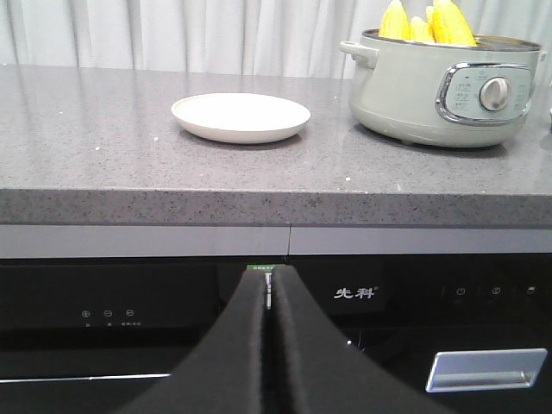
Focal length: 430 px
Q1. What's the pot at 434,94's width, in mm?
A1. 123 millimetres

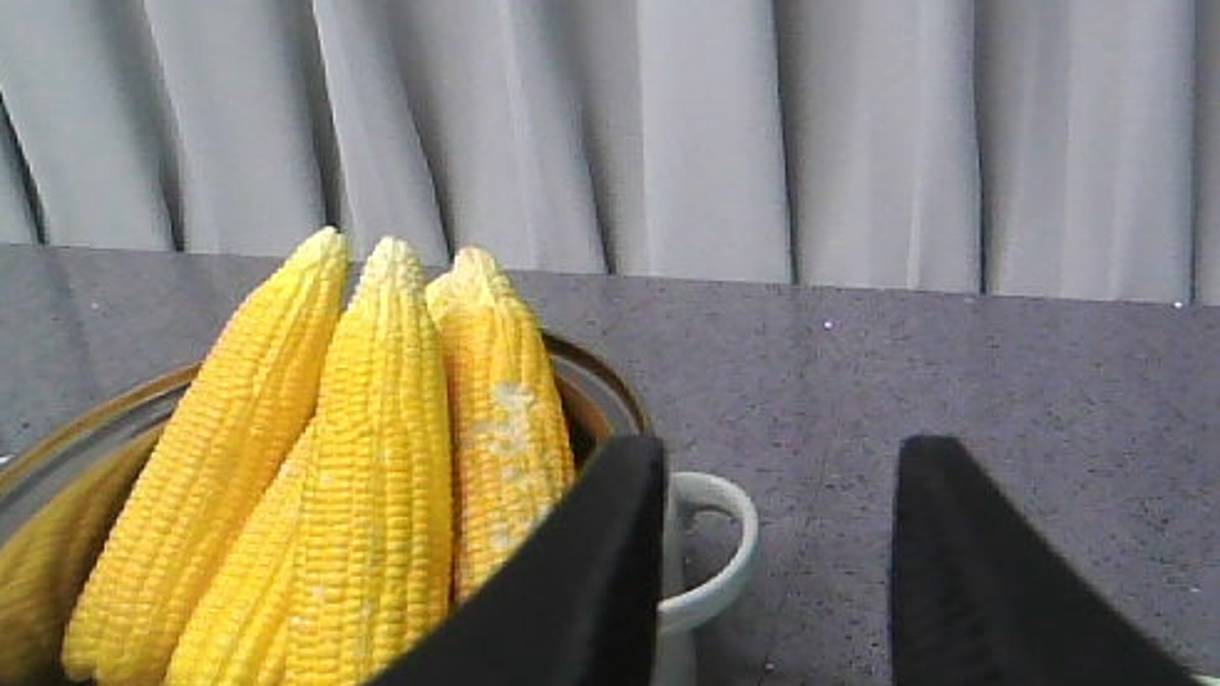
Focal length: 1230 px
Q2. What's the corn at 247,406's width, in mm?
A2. 41 millimetres

